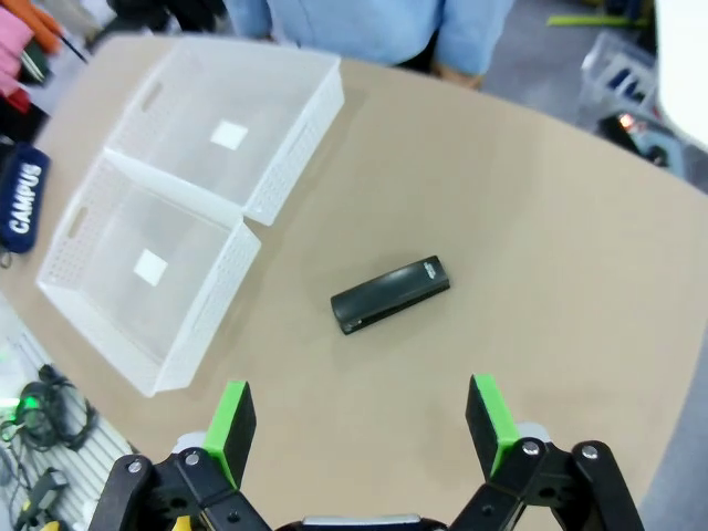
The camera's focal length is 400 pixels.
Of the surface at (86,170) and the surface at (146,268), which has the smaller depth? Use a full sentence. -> Between the surface at (86,170) and the surface at (146,268), the lens is nearest to the surface at (146,268).
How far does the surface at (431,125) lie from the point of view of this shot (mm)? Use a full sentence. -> The camera is separated from the surface at (431,125) by 449 millimetres.
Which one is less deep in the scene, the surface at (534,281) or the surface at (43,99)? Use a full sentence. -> The nearer to the camera, of the surface at (534,281) and the surface at (43,99), is the surface at (534,281).
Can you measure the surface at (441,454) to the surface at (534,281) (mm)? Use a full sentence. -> The vector from the surface at (441,454) to the surface at (534,281) has a length of 196 millimetres.
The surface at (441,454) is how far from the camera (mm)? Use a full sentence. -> The estimated depth of the surface at (441,454) from the camera is 359 millimetres.
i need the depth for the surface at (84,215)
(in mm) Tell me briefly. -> The surface at (84,215) is at a depth of 489 millimetres.
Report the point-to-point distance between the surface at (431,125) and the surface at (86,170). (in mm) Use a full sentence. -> The distance of the surface at (431,125) from the surface at (86,170) is about 575 millimetres.
